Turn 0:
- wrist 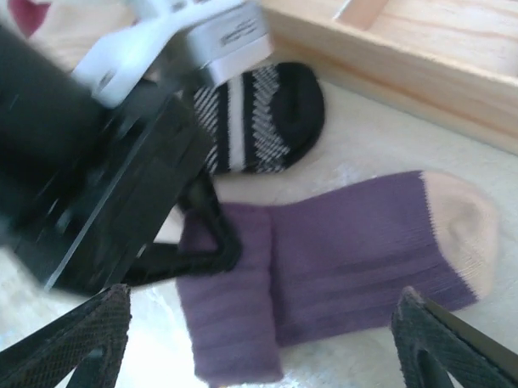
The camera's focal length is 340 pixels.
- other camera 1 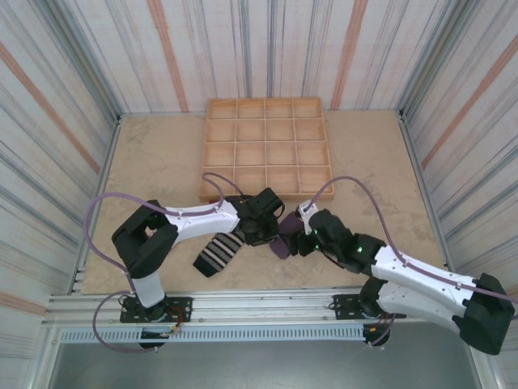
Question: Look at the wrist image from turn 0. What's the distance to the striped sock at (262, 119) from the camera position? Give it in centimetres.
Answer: approximately 22.6 centimeters

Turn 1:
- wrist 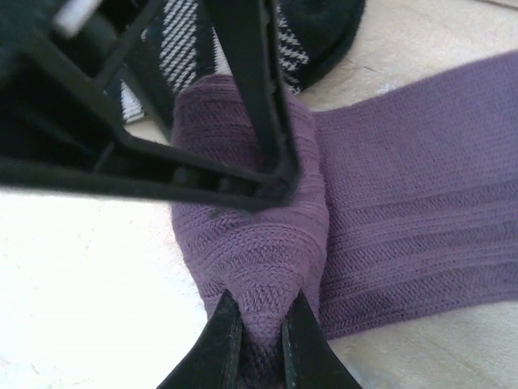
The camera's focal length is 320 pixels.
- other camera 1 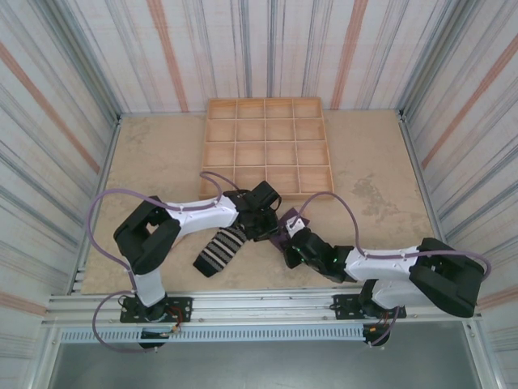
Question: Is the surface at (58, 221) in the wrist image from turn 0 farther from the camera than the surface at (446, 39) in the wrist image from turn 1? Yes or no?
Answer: no

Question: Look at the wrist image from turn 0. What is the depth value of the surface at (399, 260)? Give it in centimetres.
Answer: approximately 18.3 centimeters

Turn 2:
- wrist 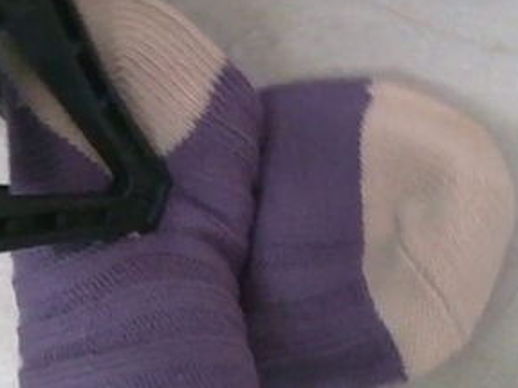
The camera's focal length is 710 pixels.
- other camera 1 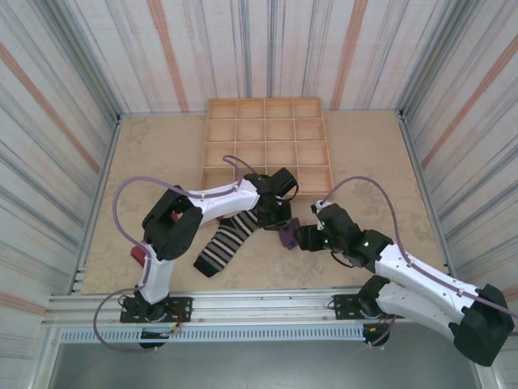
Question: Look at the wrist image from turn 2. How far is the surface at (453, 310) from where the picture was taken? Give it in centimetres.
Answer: approximately 16.3 centimeters

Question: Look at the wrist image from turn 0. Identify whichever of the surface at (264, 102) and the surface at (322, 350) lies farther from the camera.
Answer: the surface at (264, 102)

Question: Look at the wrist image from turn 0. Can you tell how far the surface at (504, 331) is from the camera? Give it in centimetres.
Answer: approximately 16.7 centimeters

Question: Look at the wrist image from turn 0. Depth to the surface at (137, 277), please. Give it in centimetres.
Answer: approximately 12.5 centimeters

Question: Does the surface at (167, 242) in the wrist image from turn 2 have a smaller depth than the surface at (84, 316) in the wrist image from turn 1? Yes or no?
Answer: no

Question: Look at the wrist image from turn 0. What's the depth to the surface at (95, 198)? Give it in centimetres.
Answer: approximately 8.8 centimeters

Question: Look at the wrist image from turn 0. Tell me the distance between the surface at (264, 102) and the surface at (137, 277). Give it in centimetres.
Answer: approximately 15.5 centimeters

